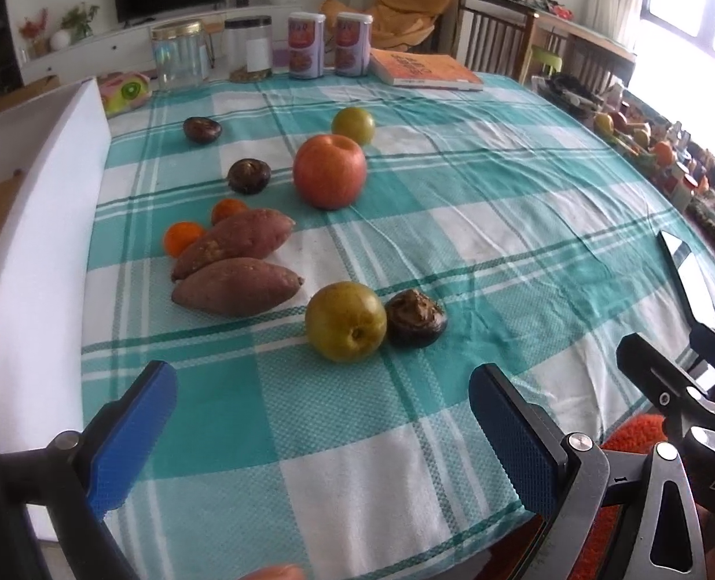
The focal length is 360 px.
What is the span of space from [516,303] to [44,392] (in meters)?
0.324

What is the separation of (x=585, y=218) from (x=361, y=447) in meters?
0.363

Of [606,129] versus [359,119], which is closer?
[359,119]

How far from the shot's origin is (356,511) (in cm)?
16.4

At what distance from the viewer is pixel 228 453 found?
175 mm

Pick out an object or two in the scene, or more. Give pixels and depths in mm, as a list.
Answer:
- red apple [329,171]: 278 mm
- teal checked tablecloth [470,204]: 344 mm
- orange book [422,69]: 571 mm

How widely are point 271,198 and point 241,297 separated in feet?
0.443

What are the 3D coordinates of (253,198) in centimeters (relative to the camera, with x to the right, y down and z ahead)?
(-9.5, -8.5, 31.3)

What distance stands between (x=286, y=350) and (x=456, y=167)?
0.960 ft

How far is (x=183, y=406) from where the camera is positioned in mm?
188

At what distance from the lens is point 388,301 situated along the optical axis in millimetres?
255

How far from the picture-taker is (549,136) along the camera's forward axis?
0.500m

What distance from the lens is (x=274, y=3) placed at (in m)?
2.000

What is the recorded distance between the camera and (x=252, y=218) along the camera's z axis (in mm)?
242

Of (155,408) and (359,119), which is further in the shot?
(359,119)

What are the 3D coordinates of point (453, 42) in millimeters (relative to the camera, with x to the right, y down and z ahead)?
(716, -1692, 1991)

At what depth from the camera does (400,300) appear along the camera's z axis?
8.99 inches

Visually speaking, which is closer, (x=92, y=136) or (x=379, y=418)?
(x=379, y=418)
